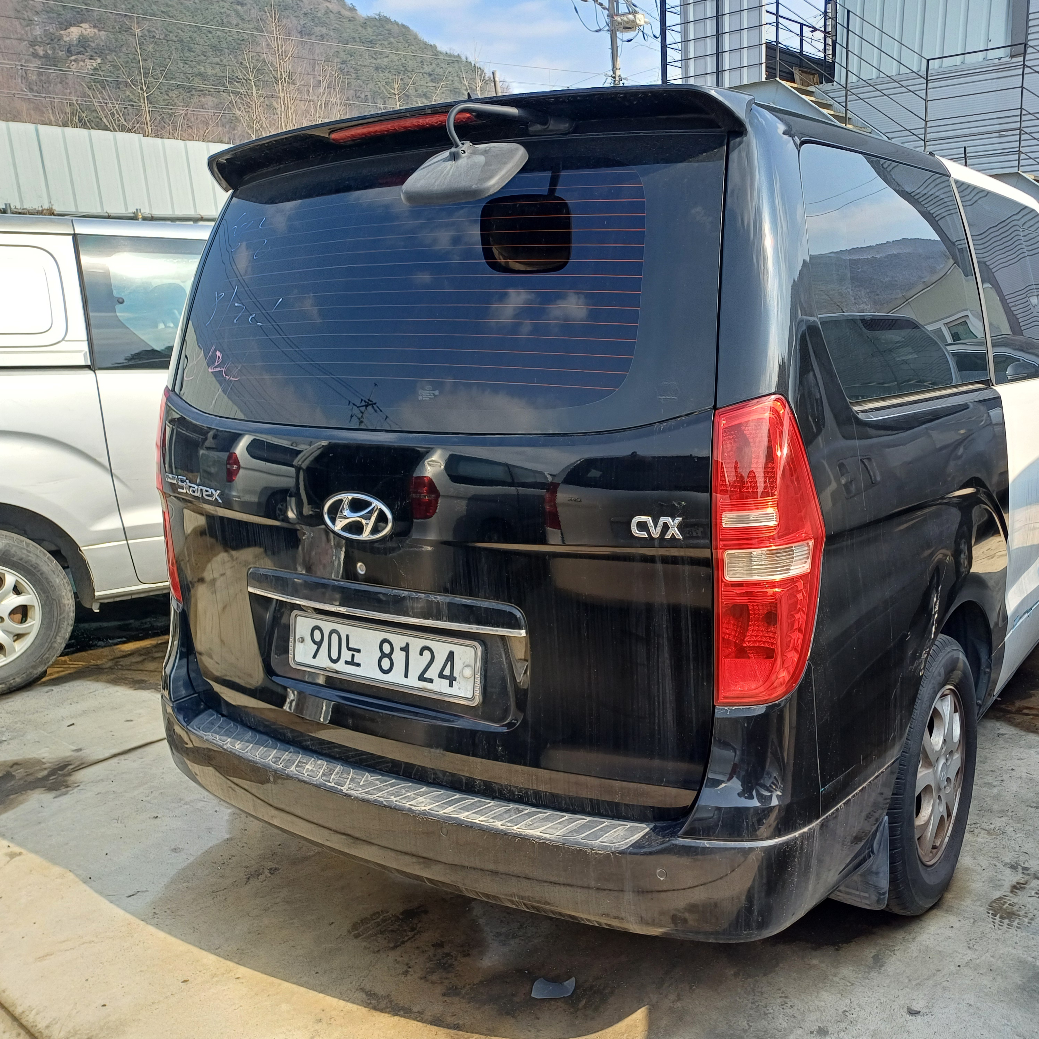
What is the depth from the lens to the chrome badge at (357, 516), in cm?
204.2
